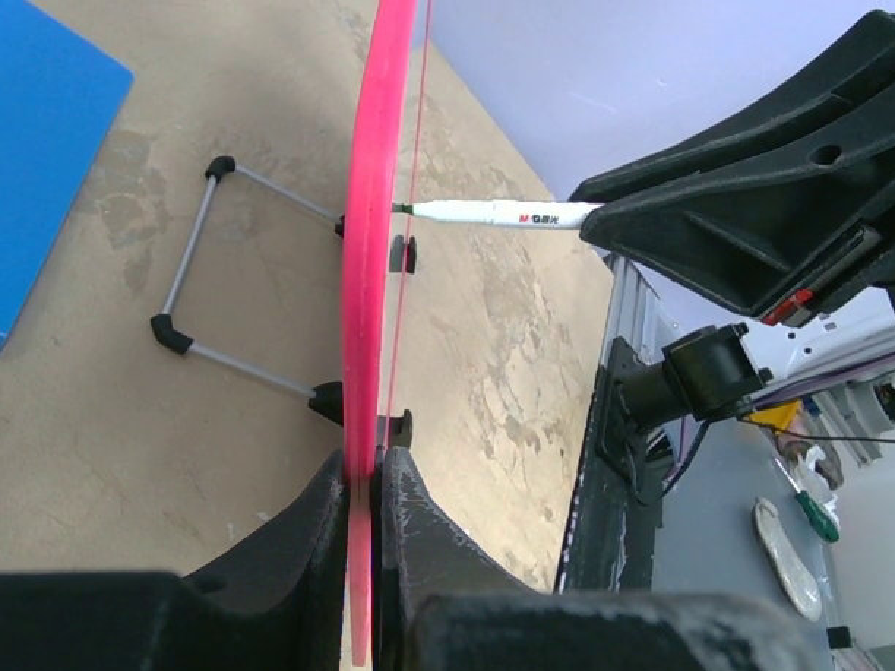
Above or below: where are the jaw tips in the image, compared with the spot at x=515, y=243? Below
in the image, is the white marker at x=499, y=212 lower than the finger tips No
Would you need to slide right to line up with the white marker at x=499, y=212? Yes
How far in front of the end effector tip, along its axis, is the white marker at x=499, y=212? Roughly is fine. Approximately 4 in
